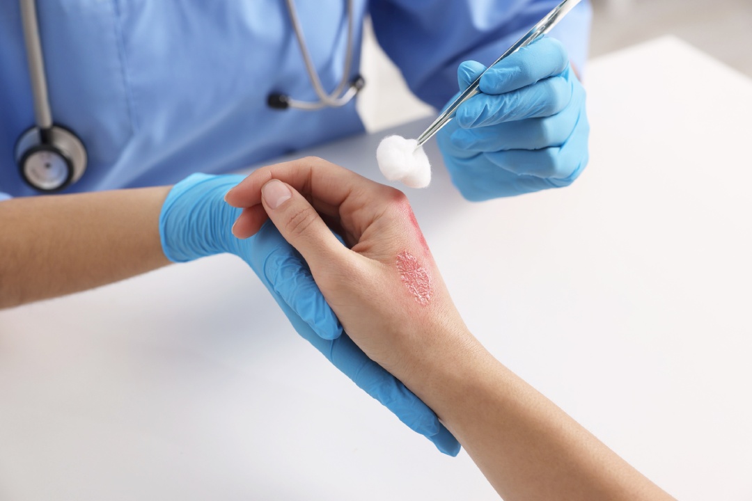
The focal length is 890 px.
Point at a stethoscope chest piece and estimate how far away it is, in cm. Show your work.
Location: (50, 158)
Endpoints: (16, 150), (85, 165)
Span in the image = √((85 − 16)² + (165 − 150)²) = 71 px
True span ≈ 4.7 cm
Distance = focal length × true span / span in the image = 890 × 4.7 / 71 = 58.9 cm
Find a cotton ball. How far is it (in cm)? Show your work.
Location: (404, 161)
Endpoints: (379, 142), (430, 181)
Span in the image = √((430 − 379)² + (181 − 142)²) = 64 px
True span ≈ 3.5 cm
Distance = focal length × true span / span in the image = 890 × 3.5 / 64 = 48.7 cm
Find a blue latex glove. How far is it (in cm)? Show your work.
Location: (288, 287)
Endpoints: (173, 188), (457, 451)
Span in the image = √((457 − 173)² + (451 − 188)²) = 387 px
True span ≈ 22.1 cm
Distance = focal length × true span / span in the image = 890 × 22.1 / 387 = 50.8 cm
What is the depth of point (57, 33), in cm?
56.1
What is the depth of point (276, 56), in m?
0.638
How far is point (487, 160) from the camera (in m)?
0.595
